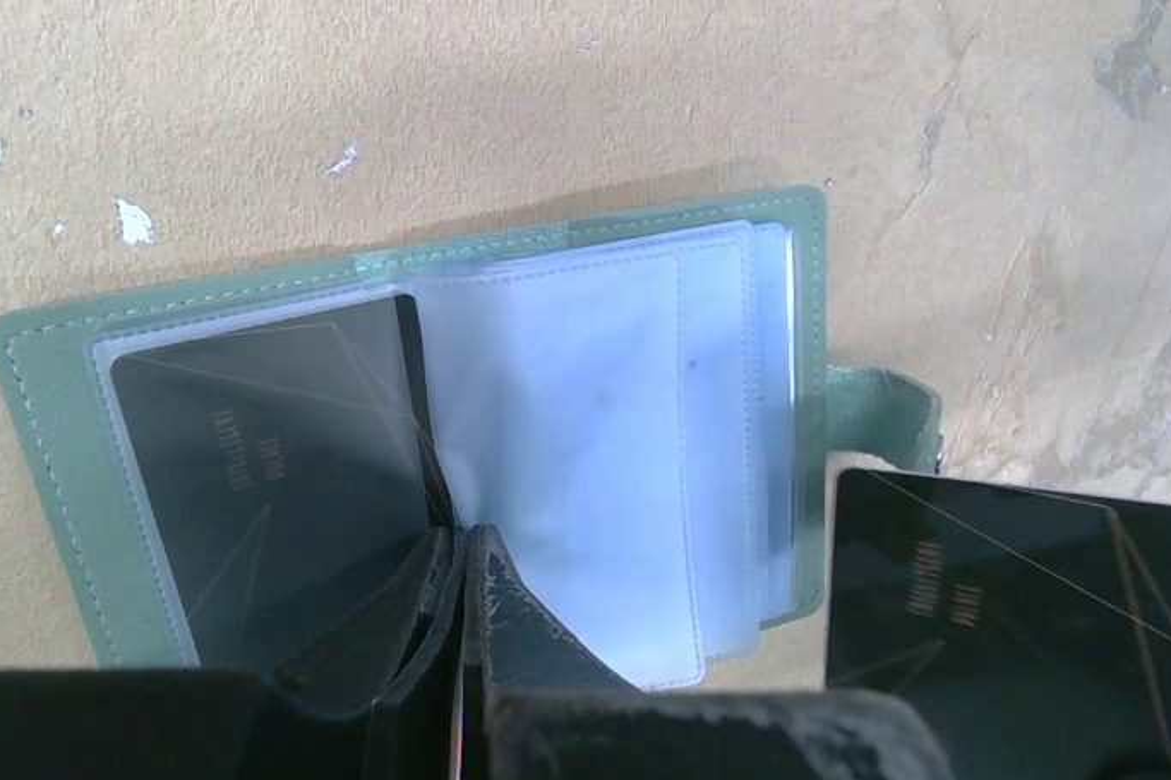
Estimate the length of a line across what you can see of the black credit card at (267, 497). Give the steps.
Actual span ≈ 5.2 cm
Endpoints: (146, 523), (432, 462)
Span in pixels = √((432 - 146)² + (523 - 462)²) = 292 px
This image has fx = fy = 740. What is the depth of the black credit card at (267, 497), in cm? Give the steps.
Distance = focal length · actual span / span in pixels = 740 · 5.2 / 292 = 13.2 cm
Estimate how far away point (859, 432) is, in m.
0.173
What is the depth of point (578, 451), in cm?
14.9
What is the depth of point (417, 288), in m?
0.136
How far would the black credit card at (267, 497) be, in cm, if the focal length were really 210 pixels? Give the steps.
Distance = focal length · actual span / span in pixels = 210 · 5.2 / 292 = 3.7 cm
